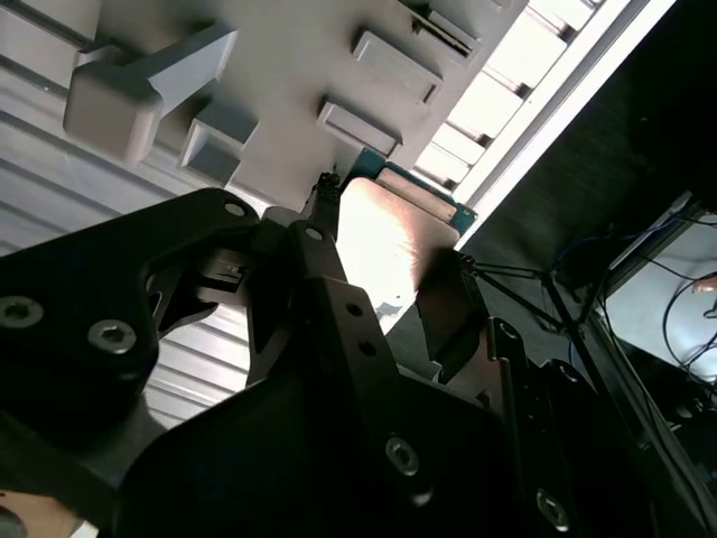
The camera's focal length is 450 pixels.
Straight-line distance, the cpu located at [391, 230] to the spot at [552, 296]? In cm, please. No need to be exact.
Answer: 116 centimeters.
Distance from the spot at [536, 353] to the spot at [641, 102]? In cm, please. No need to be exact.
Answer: 91 centimeters.
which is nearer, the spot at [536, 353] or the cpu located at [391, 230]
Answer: The cpu located at [391, 230].
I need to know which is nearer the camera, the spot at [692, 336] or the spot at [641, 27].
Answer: The spot at [641, 27].
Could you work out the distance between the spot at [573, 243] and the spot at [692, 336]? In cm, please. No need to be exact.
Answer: 49 centimeters.
